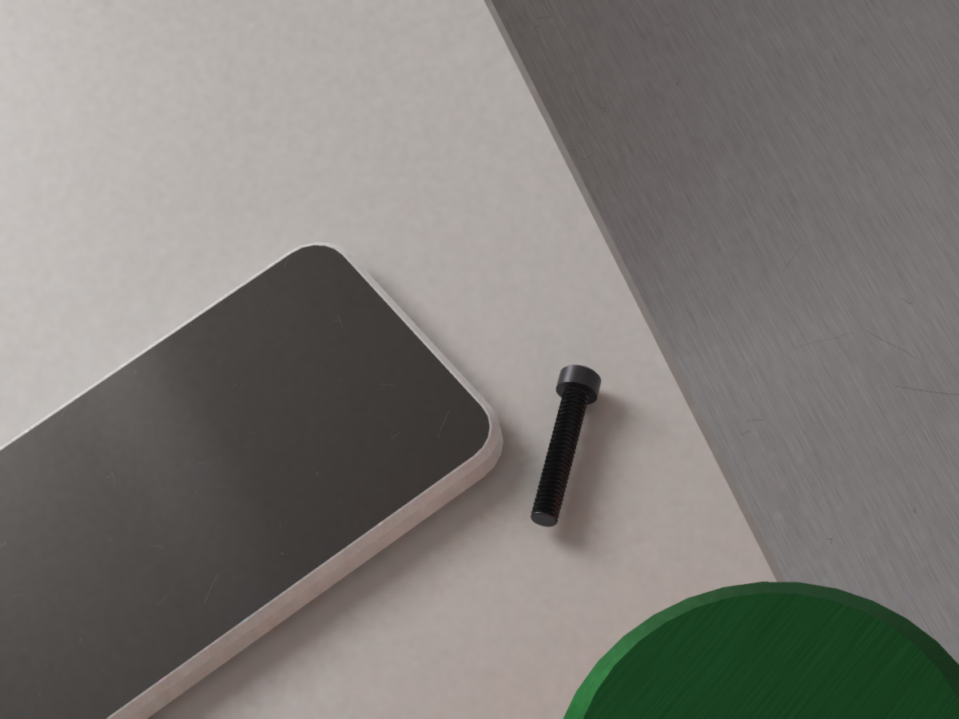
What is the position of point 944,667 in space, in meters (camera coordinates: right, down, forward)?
(0.068, 0.045, 0.350)

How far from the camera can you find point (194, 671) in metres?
0.500

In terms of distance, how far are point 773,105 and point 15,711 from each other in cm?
131.5

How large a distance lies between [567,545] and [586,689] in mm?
151

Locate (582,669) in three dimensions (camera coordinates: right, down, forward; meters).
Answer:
(0.021, 0.064, 0.493)

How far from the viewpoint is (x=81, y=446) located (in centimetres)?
53.2

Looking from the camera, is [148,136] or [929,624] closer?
[148,136]

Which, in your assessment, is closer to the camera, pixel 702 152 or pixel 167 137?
pixel 167 137

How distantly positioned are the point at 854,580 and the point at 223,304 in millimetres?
1040

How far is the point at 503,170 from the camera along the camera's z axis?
566 millimetres

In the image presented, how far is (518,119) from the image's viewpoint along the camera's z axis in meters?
0.574

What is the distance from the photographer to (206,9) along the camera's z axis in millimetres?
610

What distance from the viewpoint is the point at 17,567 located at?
1.698ft

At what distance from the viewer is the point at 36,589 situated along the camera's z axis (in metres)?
0.514

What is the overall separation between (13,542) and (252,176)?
0.363ft

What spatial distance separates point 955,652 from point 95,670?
1068mm

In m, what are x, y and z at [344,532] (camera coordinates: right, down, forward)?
(-0.029, 0.037, 0.510)

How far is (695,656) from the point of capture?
0.356 metres

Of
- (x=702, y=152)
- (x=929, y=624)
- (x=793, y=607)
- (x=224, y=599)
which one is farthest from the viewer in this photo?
(x=702, y=152)

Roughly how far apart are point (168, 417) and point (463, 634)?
0.086 m

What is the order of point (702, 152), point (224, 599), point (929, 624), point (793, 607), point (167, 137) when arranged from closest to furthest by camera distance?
point (793, 607) → point (224, 599) → point (167, 137) → point (929, 624) → point (702, 152)

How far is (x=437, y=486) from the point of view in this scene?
1.682 ft

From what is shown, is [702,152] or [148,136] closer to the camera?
[148,136]
